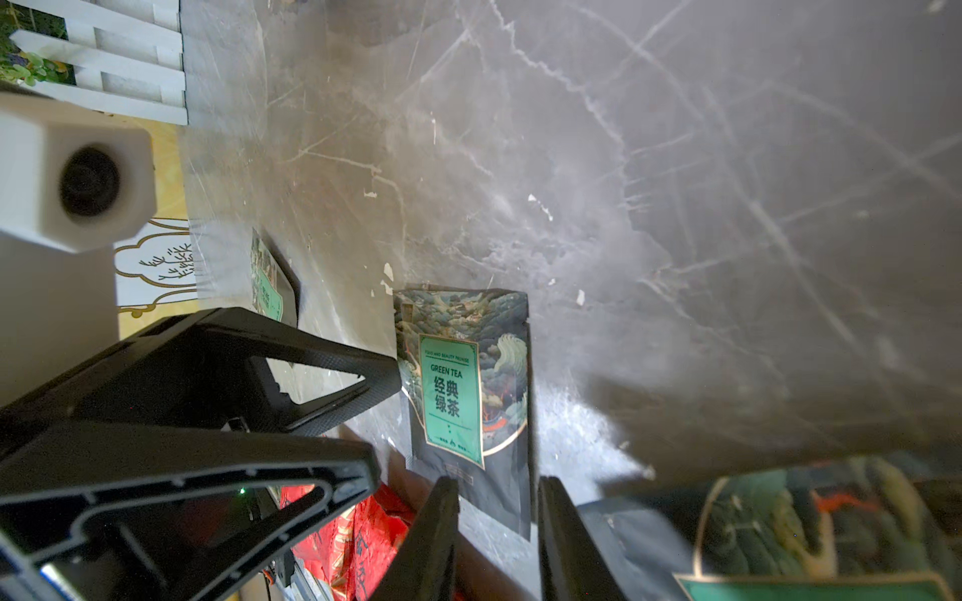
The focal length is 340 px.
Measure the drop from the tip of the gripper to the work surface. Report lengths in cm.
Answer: 4
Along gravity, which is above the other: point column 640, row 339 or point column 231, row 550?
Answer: point column 231, row 550
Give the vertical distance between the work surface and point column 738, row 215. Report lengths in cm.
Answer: 0
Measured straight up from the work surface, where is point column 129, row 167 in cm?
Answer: 9
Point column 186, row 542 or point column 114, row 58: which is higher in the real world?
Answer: point column 186, row 542
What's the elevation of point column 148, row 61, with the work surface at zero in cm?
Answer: 3
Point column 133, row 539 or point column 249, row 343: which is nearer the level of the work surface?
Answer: point column 249, row 343
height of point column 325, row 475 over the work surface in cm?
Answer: 6
